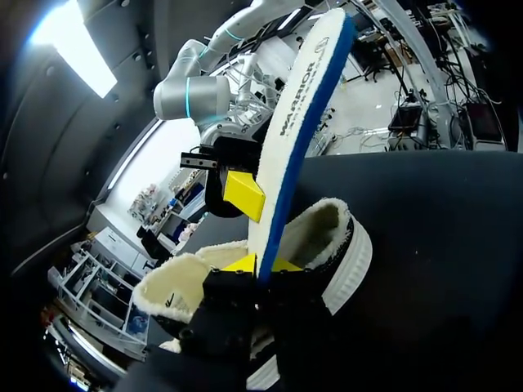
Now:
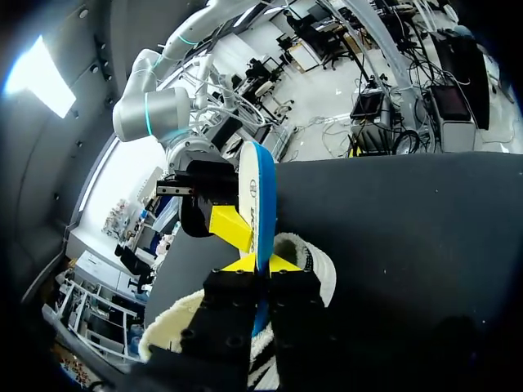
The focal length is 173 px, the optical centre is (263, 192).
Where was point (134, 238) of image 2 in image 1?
[159, 223]
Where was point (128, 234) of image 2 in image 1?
[154, 219]
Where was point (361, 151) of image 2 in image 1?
hidden
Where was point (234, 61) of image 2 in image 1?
[278, 65]
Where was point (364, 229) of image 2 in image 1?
[396, 215]
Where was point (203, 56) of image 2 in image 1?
[248, 55]
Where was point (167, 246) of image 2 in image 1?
[190, 233]
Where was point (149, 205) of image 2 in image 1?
[180, 194]
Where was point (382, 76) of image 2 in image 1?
[421, 91]
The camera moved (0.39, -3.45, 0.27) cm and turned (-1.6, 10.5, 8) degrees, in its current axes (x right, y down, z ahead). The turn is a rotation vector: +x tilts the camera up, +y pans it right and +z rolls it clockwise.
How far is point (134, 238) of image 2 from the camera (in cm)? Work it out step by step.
In image 1: (159, 223)
Lens distortion: too large to triangulate
Estimated depth ≈ 334.3 cm
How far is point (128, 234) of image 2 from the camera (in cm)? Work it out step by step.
In image 1: (154, 219)
Lens distortion: too large to triangulate
Estimated depth ≈ 338.9 cm
